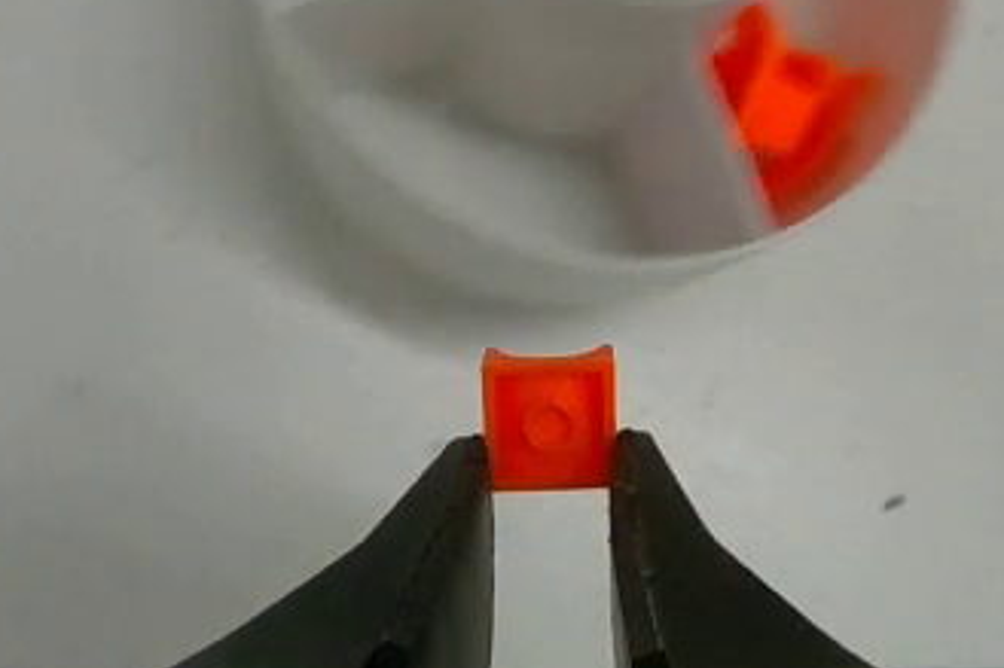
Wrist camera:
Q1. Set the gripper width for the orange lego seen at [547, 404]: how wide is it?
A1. ~15 mm.

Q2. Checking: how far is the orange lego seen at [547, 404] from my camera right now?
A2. ~140 mm.

